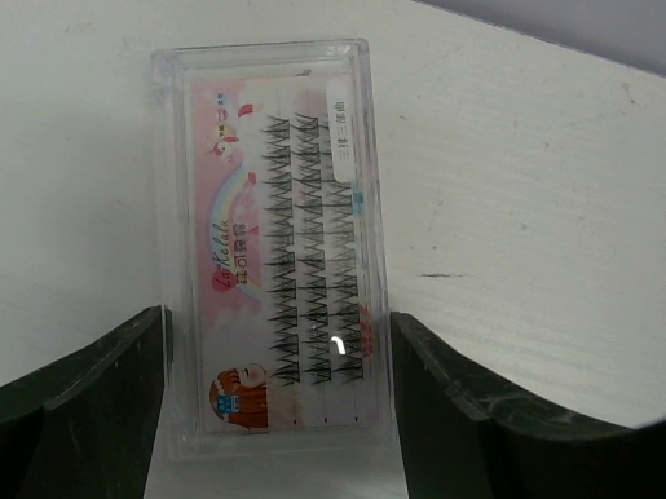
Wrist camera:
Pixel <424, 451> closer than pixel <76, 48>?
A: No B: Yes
B: Yes
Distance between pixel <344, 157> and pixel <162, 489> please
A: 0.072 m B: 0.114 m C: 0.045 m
B: 0.114 m
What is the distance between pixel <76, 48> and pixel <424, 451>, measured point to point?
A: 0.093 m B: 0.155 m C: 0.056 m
B: 0.155 m
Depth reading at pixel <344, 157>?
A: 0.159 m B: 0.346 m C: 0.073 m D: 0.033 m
A: 0.159 m
